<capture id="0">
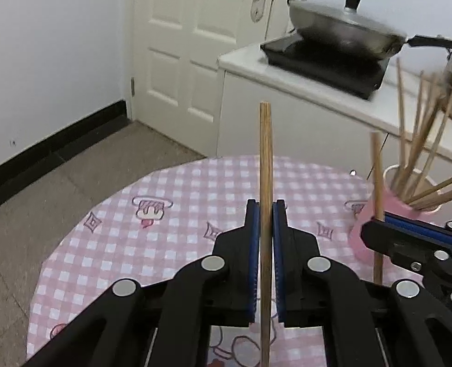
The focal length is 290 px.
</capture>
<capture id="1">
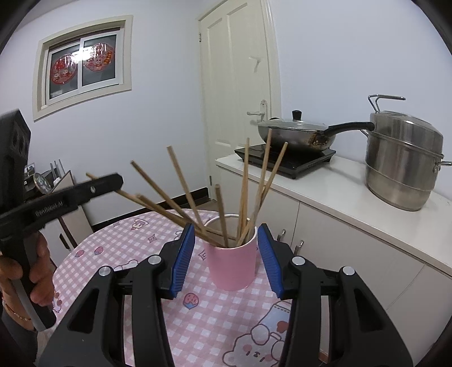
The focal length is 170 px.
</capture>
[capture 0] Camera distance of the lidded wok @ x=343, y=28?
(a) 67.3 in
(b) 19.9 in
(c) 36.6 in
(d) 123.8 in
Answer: b
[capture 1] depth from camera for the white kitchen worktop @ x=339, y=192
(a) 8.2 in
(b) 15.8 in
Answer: b
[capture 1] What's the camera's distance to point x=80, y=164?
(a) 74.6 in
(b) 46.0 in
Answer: b
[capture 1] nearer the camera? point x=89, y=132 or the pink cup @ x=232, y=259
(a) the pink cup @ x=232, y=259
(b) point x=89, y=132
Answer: a
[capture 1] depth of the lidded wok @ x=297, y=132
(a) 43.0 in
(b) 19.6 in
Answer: b
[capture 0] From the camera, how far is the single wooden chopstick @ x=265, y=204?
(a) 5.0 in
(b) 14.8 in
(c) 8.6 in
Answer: a
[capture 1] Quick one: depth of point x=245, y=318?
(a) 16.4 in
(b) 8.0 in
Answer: b
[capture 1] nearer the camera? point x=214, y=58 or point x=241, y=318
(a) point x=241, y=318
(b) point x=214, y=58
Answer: a
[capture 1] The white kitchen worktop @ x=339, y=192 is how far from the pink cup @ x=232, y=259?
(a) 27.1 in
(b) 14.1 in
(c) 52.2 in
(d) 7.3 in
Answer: b
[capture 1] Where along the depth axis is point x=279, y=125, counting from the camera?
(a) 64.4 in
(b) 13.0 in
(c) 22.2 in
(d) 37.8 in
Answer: c
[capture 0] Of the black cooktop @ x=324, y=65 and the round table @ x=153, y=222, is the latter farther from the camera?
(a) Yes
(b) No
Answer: b
